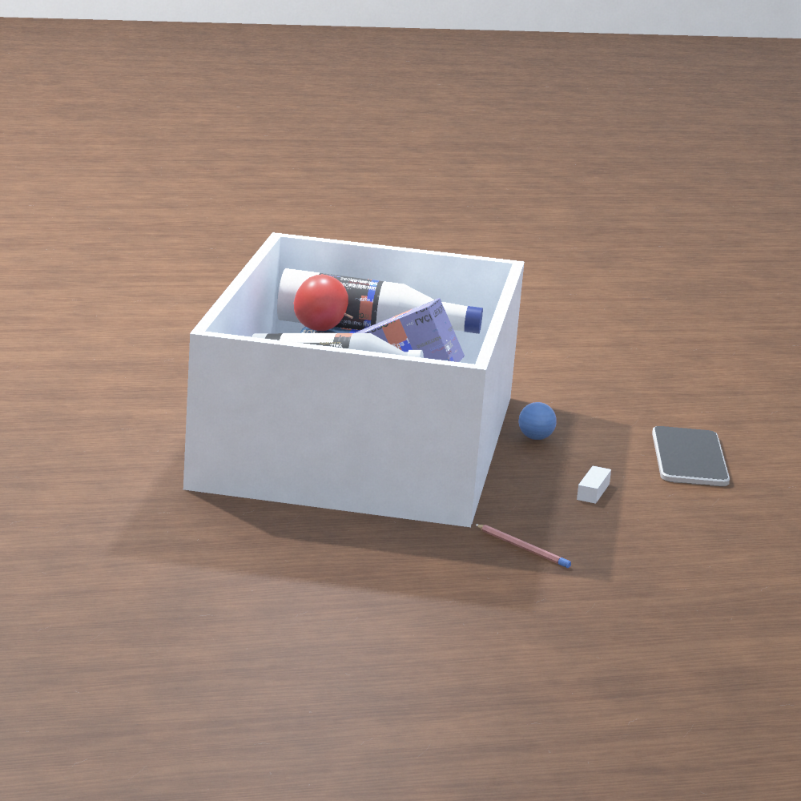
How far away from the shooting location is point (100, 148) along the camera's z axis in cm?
348.5

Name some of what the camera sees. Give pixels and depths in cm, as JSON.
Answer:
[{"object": "pencil", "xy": [525, 545], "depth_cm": 205.7}, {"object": "ball", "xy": [537, 420], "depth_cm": 232.6}]

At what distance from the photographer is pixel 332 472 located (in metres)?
2.10

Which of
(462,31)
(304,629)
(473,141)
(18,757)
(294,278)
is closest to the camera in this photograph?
(18,757)

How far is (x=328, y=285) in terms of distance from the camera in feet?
7.54

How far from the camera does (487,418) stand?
2.14 m

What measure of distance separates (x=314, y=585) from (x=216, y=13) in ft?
9.64

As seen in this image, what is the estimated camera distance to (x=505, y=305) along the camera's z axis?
2.25 meters

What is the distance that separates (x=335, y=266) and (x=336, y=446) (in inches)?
15.83

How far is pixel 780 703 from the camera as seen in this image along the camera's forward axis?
1.79m

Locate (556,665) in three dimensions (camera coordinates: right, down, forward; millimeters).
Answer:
(138, 234, 1830)

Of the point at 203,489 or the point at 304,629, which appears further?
the point at 203,489

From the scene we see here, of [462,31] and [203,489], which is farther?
[462,31]

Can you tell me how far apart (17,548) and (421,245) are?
1.23 meters

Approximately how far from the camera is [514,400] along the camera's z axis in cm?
246.8

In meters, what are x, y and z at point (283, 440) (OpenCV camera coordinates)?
(-0.119, 0.041, 2.102)

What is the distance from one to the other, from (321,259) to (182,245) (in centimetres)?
58.3

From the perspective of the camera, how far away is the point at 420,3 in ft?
15.73
